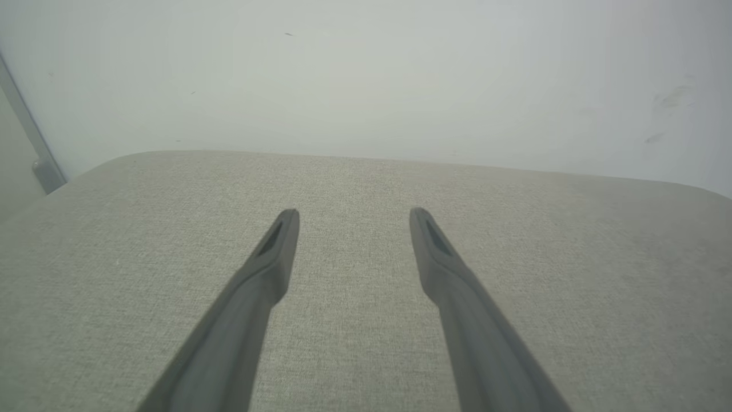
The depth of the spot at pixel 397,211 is 32.5cm.
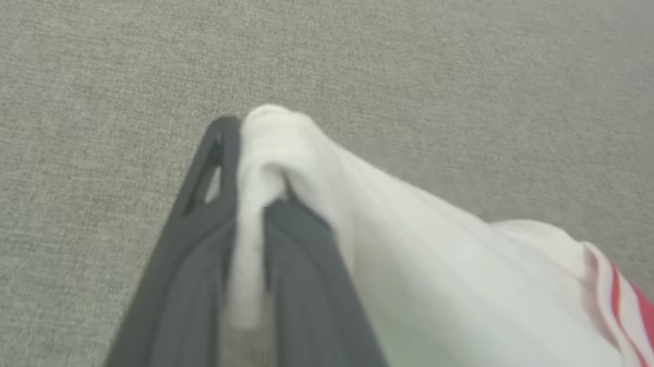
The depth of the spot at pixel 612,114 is 28.4cm.
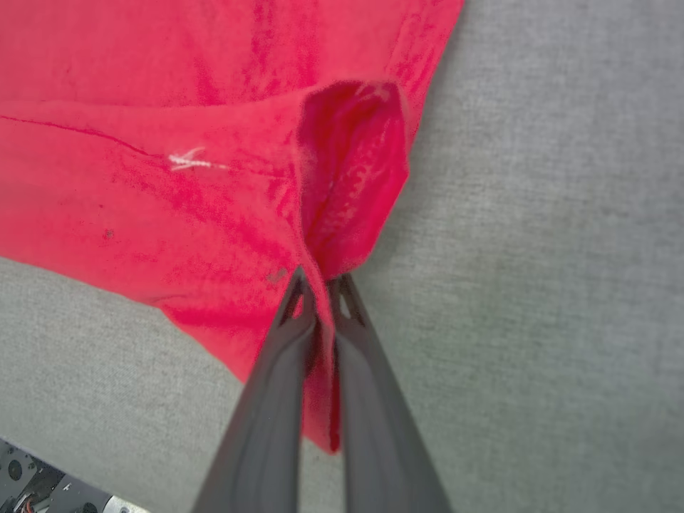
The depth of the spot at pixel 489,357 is 11.6cm.
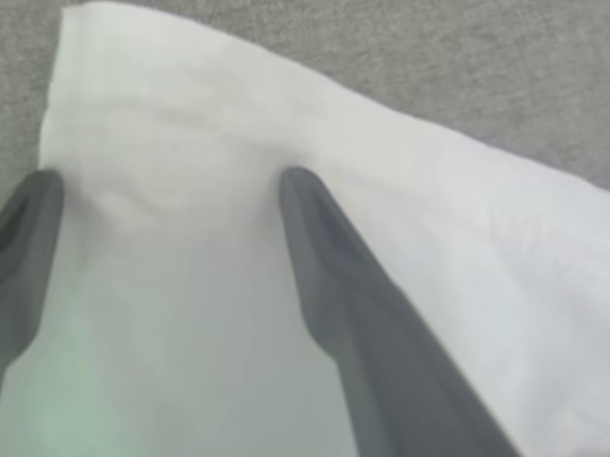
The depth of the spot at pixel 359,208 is 12.9cm.
